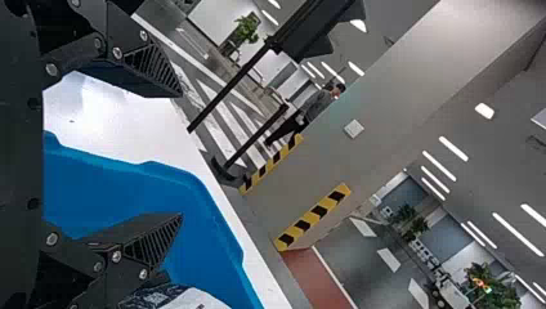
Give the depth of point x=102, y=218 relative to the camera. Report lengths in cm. Approximately 28.1 cm.
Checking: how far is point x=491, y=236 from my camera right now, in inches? Approximately 366.7 in.
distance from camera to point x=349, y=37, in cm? Approximately 591.5 cm.
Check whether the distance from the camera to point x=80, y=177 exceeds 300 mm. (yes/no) No.
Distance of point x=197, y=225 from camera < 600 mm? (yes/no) Yes.
